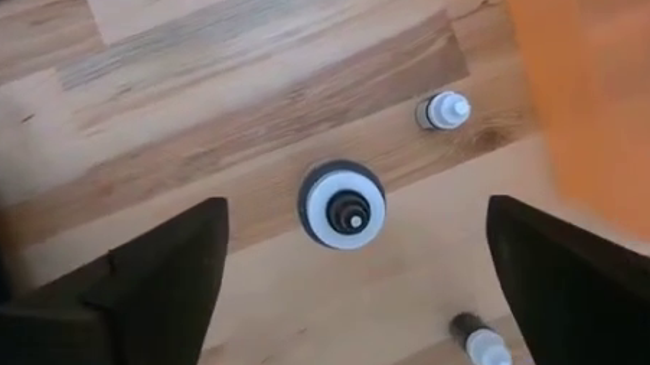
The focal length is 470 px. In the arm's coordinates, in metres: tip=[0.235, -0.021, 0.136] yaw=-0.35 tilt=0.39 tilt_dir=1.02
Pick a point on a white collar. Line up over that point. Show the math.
White collar: at (342, 205)
Spot straight below the gripper: (337, 199)
Error right in the picture ≈ 0.002 m
Error up in the picture ≈ -0.002 m
Picture right, in the arm's axes = (cos(yaw), sin(yaw)) = (cos(-0.35), sin(-0.35)) = (0.939, -0.343)
Picture up, in the arm's axes = (-sin(yaw), cos(yaw)) = (0.343, 0.939)
Move = error right × picture right + error up × picture up = 0.002 × (0.939, -0.343) + (-0.002) × (0.343, 0.939) = (0.001, -0.003) m
Target = tip + move = (0.235, -0.021) + (0.001, -0.003) = (0.236, -0.024) m
Length of the move = √(0.001² + (-0.003)²) = 0.003 m
Lined up before moving (within 0.02 m)? 0.003 < 0.02, so yes
